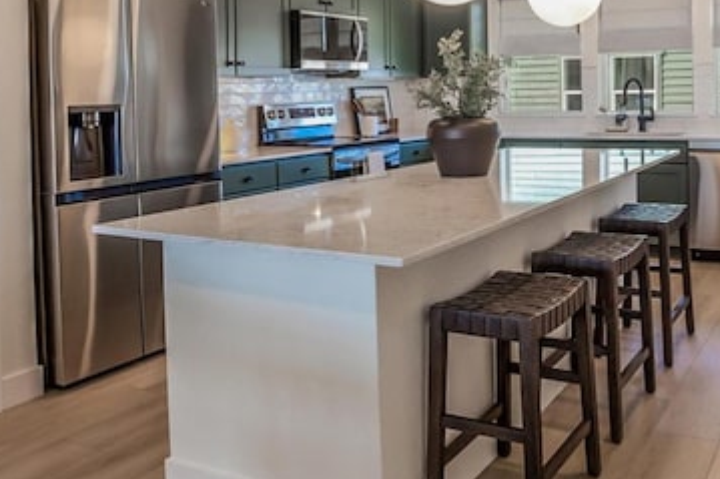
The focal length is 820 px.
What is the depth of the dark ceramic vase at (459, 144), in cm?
330.9
